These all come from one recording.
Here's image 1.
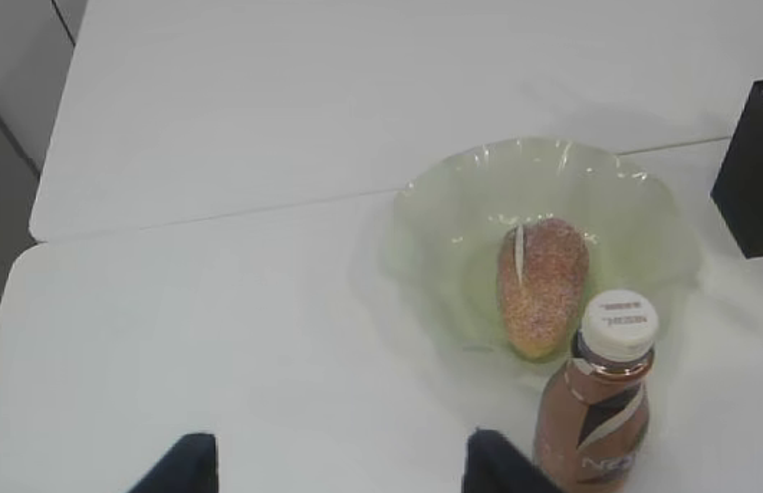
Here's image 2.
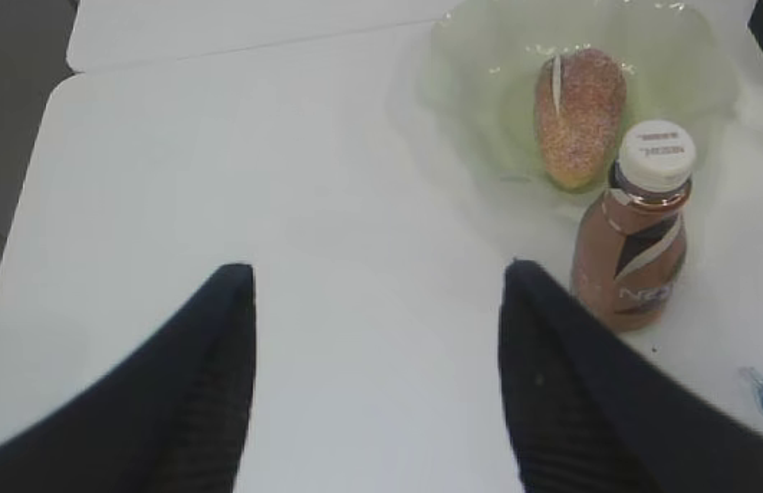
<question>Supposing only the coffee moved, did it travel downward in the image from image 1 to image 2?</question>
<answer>No.</answer>
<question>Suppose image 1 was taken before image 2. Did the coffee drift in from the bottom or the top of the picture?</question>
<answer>The bottom.</answer>
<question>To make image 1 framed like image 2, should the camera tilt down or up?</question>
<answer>Down.</answer>
